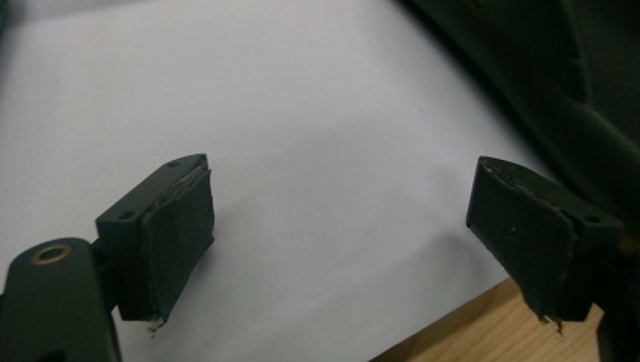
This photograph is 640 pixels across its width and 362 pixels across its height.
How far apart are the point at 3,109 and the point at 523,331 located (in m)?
0.21

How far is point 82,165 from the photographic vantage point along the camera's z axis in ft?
0.39

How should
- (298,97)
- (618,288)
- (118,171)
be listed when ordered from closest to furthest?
(618,288), (118,171), (298,97)

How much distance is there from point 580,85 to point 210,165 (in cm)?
13.3

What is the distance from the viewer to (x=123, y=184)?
0.347 feet

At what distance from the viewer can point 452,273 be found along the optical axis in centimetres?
9.6

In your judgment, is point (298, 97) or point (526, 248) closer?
point (526, 248)

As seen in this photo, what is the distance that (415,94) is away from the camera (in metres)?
0.15

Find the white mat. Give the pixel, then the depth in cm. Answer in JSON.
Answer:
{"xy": [302, 136], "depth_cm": 13.1}

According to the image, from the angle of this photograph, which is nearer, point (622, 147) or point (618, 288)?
point (618, 288)

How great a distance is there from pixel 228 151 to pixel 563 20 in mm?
127

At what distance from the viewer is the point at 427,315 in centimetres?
9.0

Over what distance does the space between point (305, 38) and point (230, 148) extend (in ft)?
0.25

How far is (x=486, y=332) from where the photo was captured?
10.6 cm

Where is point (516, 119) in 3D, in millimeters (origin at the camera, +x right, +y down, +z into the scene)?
(86, -27, 142)

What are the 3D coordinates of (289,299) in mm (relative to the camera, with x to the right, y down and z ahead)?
(-9, 35, 98)

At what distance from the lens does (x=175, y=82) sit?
14.4 cm

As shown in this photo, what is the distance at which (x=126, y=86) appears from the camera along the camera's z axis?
142mm

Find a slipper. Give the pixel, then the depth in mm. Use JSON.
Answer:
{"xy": [557, 83], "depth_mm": 116}
